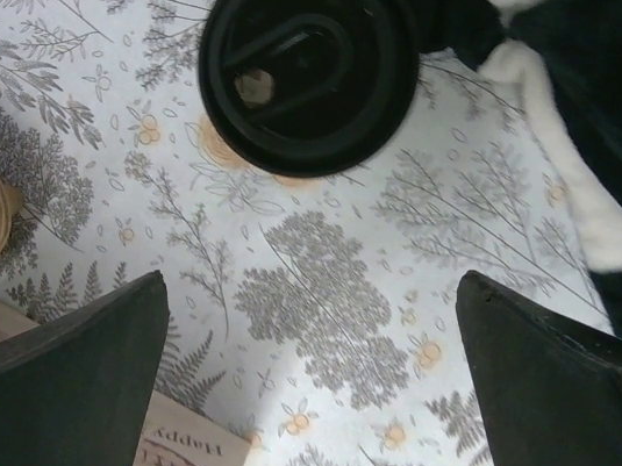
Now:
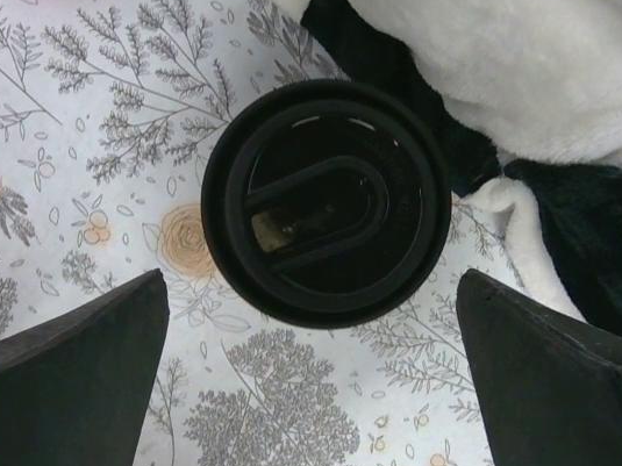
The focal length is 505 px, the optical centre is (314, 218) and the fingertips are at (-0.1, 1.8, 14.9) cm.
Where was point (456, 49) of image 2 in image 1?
out of view
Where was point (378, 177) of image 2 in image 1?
[337, 27]
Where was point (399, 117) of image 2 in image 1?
out of view
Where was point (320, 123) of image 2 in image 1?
out of view
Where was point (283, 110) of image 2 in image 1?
out of view
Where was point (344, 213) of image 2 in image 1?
[315, 66]
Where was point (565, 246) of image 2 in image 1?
[567, 101]
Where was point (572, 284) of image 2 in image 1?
[580, 141]
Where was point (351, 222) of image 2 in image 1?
[323, 73]
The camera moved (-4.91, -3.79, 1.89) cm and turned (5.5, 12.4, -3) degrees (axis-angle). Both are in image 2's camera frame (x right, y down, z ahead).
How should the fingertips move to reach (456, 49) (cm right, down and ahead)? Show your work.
Same point in image 1: out of view, so can't triangulate
Depth by eye ≈ 17.2 cm
Right of the camera = (x - centre x) · depth / focal length = (456 - 314) · 17.2 / 505 = 4.8 cm
Down from the camera = (y - centre y) · depth / focal length = (49 - 218) · 17.2 / 505 = -5.8 cm
From the fingertips = (right, down, depth) - fingertips = (4.8, -5.8, 17.2) - (-0.1, 1.8, 14.9) = (4.9, -7.6, 2.3) cm
Between the fingers? no
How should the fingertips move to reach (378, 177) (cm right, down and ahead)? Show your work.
Same point in image 1: (337, 27)
Lens distortion: small
Corrected for the turn = (337, 27) rotated by (-5.5, -12.4, 3) degrees = (236, 78)
Shift in x = 236 - 378 = -142 px
Pixels from centre = 236 - 314 = -78 px
Depth = (focal length · move right - pixels from centre · move ahead) / shift = (505 · (-4.91) - (-78) · 1.89) / (-142) = (-2479.55 - (-147.42)) / (-142) = -2332.13 / (-142) = 16.4 cm
Right of the camera = (x - centre x) · depth / focal length = (378 - 314) · 16.4 / 505 = 2.1 cm
Down from the camera = (y - centre y) · depth / focal length = (177 - 218) · 16.4 / 505 = -1.3 cm
From the fingertips = (right, down, depth) - fingertips = (2.1, -1.3, 16.4) - (-0.1, 1.8, 14.9) = (2.2, -3.1, 1.5) cm
Between the fingers? no
